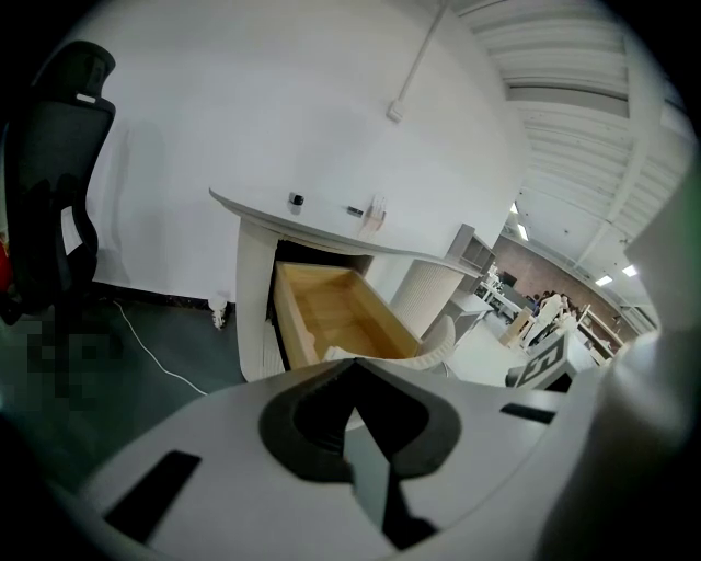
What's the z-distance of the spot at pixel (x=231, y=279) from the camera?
76.7 cm

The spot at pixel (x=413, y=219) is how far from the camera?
99.6 cm

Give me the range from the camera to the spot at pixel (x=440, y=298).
78.4 cm

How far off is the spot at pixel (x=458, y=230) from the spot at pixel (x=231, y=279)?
165.9 cm

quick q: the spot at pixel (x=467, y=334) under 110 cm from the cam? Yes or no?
no

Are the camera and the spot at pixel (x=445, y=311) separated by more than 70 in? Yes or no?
no

